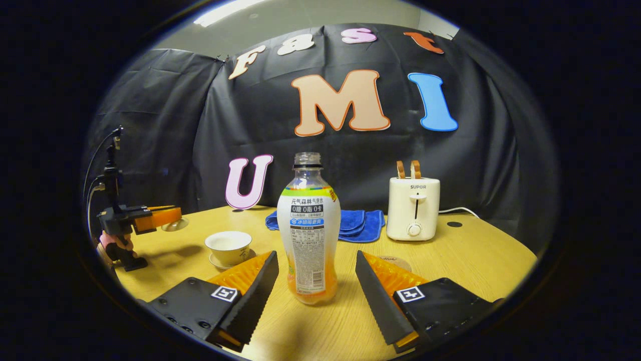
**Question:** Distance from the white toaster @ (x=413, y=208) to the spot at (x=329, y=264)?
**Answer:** 27.0 centimetres.

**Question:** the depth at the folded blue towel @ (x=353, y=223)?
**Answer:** 45.1 centimetres.

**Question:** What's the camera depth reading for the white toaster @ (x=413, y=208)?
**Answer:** 32.3 centimetres.

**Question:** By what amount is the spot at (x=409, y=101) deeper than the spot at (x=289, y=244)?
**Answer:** 32.3 centimetres.

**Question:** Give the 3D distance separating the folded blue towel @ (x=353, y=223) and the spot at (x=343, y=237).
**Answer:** 7.5 centimetres.

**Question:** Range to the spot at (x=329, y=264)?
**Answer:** 15.1 centimetres.

